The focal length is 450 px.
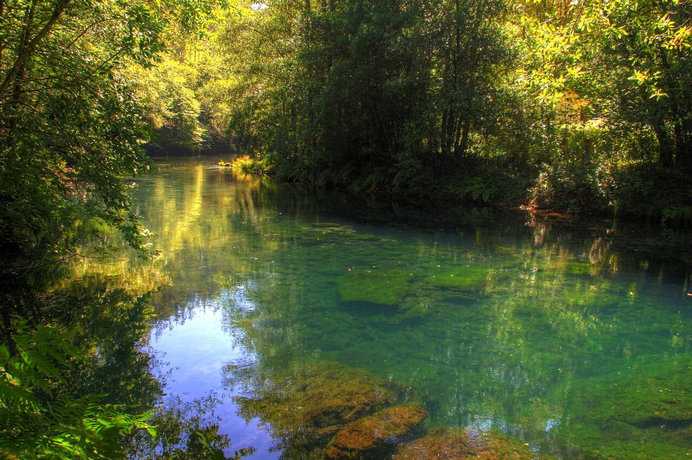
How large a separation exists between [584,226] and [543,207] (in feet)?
8.67

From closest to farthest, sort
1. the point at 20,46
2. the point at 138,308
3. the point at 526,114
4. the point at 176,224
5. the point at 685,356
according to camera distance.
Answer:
the point at 20,46 < the point at 685,356 < the point at 138,308 < the point at 176,224 < the point at 526,114

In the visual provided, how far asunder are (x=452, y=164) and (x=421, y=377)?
15002 mm

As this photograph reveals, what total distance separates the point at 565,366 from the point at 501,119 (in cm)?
1351

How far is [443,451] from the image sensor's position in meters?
3.86

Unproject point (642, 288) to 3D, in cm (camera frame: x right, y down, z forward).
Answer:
(540, 107, 823)

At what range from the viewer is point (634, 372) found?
537 centimetres

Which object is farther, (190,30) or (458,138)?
(458,138)

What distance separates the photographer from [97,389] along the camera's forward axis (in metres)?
4.69

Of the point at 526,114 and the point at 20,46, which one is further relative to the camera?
the point at 526,114

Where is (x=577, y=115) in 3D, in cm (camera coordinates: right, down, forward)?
(841, -417, 1645)

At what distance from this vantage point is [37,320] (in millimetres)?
6156

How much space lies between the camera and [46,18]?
508 centimetres

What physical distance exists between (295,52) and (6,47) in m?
19.7

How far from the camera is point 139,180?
998 inches

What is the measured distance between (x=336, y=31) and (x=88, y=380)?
60.6 ft

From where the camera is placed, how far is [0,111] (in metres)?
4.89

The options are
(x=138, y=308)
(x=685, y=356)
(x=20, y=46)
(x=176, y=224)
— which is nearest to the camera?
(x=20, y=46)

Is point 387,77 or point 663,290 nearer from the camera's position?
point 663,290

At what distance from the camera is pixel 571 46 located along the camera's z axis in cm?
758

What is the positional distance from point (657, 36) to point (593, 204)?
8374 mm

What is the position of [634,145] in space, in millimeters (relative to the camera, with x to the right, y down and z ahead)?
(9092, -2676, 14250)

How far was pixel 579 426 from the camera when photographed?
14.4 feet
